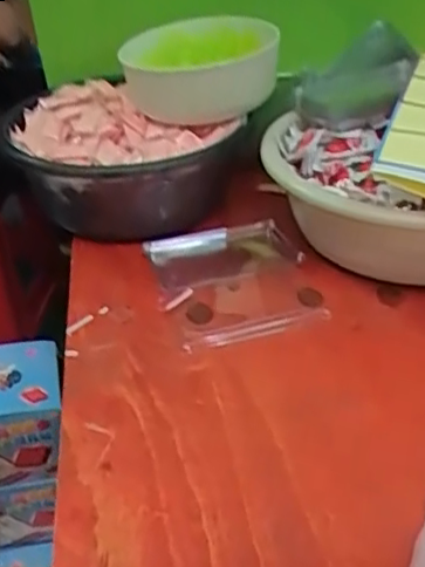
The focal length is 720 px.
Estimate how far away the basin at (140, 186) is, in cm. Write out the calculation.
Edges: (0, 138), (234, 163)
Physical size: about 26.4 cm
Size in the image = sqrt((234 - 0)^2 + (163 - 138)^2) = 235 px
Distance = focal length * physical size / size in the image = 720 * 26.4 / 235 = 80.9 cm
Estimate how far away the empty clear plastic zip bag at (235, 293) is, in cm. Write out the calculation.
Edges: (160, 289), (304, 255)
Physical size: about 13.6 cm
Size in the image = sqrt((304 - 160)^2 + (289 - 255)^2) = 148 px
Distance = focal length * physical size / size in the image = 720 * 13.6 / 148 = 66.2 cm
